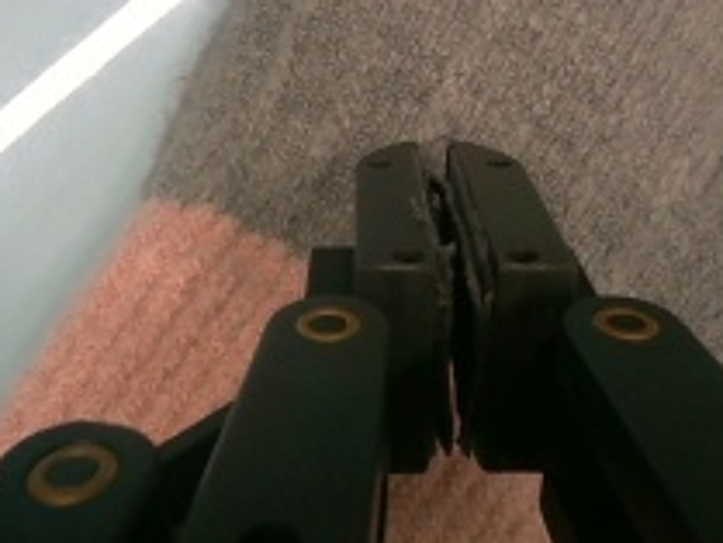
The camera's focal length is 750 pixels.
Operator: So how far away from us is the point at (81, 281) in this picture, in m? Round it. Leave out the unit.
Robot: 0.13
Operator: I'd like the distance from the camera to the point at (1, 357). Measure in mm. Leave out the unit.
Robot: 133
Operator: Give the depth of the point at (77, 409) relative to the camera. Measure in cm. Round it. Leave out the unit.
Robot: 12
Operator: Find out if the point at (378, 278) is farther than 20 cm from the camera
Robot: No
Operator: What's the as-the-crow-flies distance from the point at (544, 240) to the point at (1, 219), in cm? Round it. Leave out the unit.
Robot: 10
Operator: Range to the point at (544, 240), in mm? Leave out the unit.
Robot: 83
